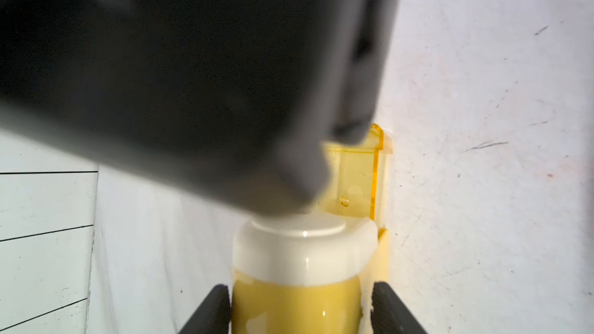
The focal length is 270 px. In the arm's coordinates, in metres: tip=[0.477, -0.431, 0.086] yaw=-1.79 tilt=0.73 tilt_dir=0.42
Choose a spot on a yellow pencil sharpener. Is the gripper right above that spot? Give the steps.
Yellow pencil sharpener: pixel (295, 320)
Going straight down, the gripper lands at: (284, 292)
Offset right in the picture ≈ 0.013 m
Offset up in the picture ≈ 0.002 m
Picture right, in the arm's axes = (cos(yaw), sin(yaw)) = (cos(-1.79), sin(-1.79)) = (-0.217, -0.976)
Picture up, in the arm's axes = (-sin(yaw), cos(yaw)) = (0.976, -0.217)
Move = offset right * picture right + offset up * picture up = 0.013 * (-0.217, -0.976) + 0.002 * (0.976, -0.217) = (-0.001, -0.013) m
Goal = tip + move = (0.477, -0.431) + (-0.001, -0.013) = (0.476, -0.444) m
Length of the move = sqrt((-0.001)^2 + (-0.013)^2) = 0.013 m
Lined up (within 0.02 m)? 0.013 < 0.02, so yes
